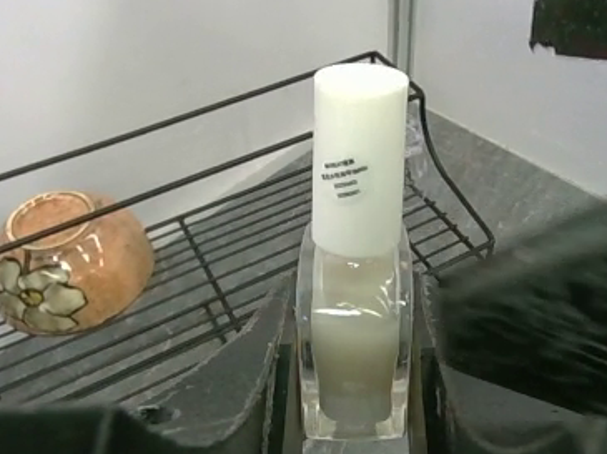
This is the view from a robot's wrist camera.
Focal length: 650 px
Camera distance of the white cap seen at (361, 98)? Give it in cm. Answer in JSON.
=> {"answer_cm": 10.1}
Would the white cap seen at (361, 98) go between two walls 2.9 centimetres apart? Answer in JSON.
=> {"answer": true}
Check the length of the white cap seen at (361, 98). Give it in cm. Answer in JSON.
=> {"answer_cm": 3.2}
